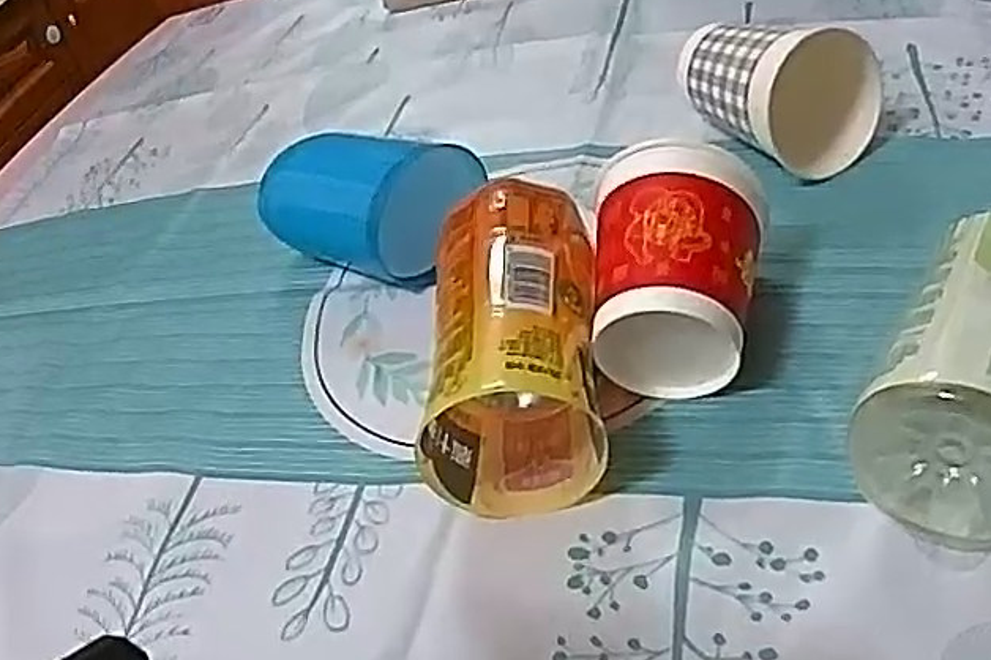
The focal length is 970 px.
Which way across the photo must the orange printed cup seen at 512,345 be dragged so that it reaches the grey checked paper cup seen at 785,92? Answer right or left. Return JSON. -> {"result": "right"}
Assuming the orange printed cup seen at 512,345 stays put, should the blue plastic cup seen at 359,206 be carried down or up in the picture to reach it? Return JSON. -> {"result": "down"}
In the frame, which way do you look from the red paper cup seen at 677,266 to find the grey checked paper cup seen at 785,92: down or up? Return JSON. -> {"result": "up"}
Quick check: is the red paper cup seen at 677,266 narrow enough for fingers that open to 2 centimeters? Return JSON. -> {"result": false}
Relative to the blue plastic cup seen at 359,206, which way is the red paper cup seen at 677,266 in the photo: right or left? Return JSON. -> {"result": "right"}
